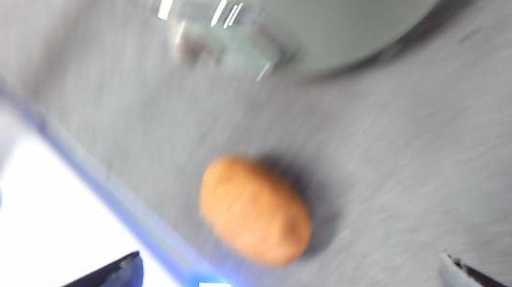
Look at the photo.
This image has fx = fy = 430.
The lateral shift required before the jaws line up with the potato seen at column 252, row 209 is 31 mm left.
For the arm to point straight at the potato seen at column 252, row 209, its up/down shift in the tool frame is 49 mm down.
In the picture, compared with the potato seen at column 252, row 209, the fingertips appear lower.
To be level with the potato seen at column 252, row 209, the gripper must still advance 143 mm.
